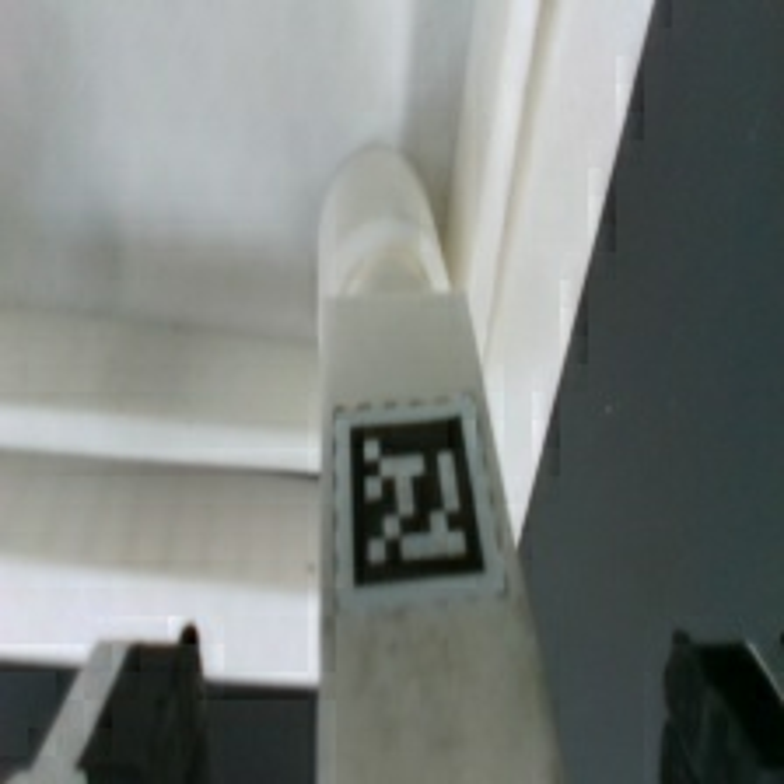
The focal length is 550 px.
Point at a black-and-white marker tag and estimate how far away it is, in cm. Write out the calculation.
Location: (418, 519)
Edges: (336, 512), (489, 493)
Size in pixels = sqrt((489 - 336)^2 + (512 - 493)^2) = 154 px
Real size ≈ 2.6 cm
Distance from the camera = focal length * real size / size in pixels = 550 * 2.6 / 154 = 9.3 cm
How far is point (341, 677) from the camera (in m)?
0.08
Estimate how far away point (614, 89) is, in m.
0.12
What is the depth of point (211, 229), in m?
0.15
